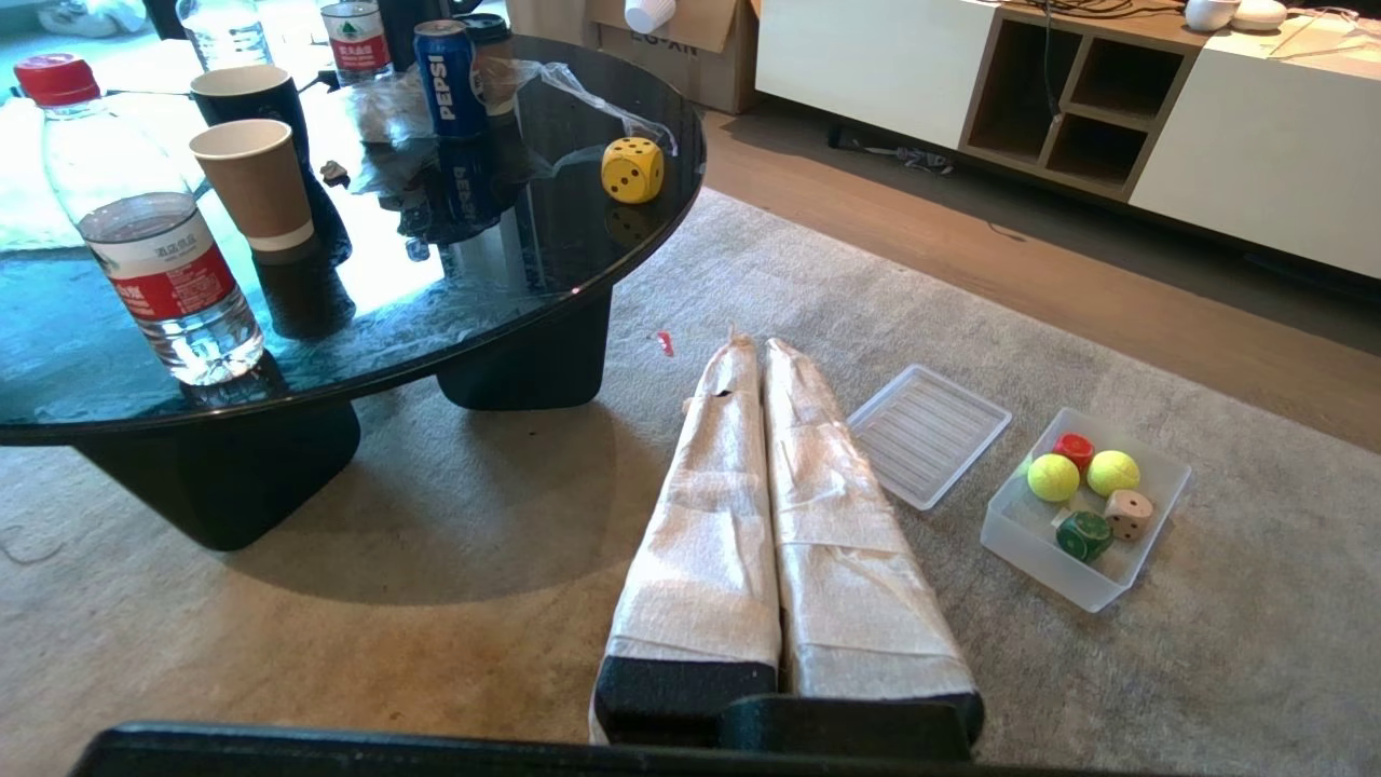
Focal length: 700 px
A grasp on the yellow die located at 630,165 requires a jaw opening of about 61 millimetres.
Relative to the camera, the lid located at 55,77 sits at a depth of 372 millimetres.
Taking depth into account, the yellow die located at 630,165 and the red die located at 1076,449 are 757 millimetres apart.
